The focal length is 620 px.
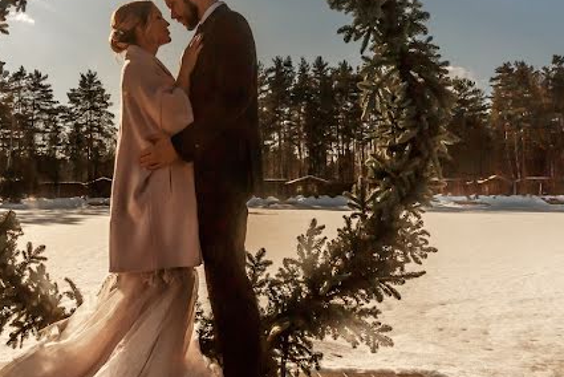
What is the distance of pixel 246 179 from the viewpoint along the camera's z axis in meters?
3.32

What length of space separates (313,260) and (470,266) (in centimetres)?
1011

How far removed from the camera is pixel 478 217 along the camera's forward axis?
31542mm

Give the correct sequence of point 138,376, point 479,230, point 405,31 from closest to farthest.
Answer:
point 138,376 → point 405,31 → point 479,230

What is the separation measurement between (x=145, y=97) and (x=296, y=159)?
7288cm

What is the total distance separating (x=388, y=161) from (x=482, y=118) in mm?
67842

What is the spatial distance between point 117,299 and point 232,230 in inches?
29.1

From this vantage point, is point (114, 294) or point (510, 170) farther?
point (510, 170)

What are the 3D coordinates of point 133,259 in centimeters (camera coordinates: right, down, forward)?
(-78, 37, 321)

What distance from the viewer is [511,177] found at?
225 ft

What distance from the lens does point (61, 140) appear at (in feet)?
202

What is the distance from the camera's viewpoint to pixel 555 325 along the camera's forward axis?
889cm

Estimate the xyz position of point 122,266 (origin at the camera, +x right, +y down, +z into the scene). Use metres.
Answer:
(-0.83, 0.41, 3.21)

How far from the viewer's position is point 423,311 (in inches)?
370

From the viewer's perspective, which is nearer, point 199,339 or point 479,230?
point 199,339

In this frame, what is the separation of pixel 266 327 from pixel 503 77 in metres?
69.5

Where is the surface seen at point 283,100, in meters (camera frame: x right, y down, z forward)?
(-0.02, -9.04, 63.89)

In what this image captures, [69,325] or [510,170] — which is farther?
[510,170]

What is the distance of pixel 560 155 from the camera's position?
7361 centimetres

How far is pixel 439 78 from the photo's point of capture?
13.5 feet

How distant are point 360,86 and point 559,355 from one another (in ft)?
15.4

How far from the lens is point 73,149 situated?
6108 cm

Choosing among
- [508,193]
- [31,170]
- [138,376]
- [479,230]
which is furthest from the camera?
[508,193]
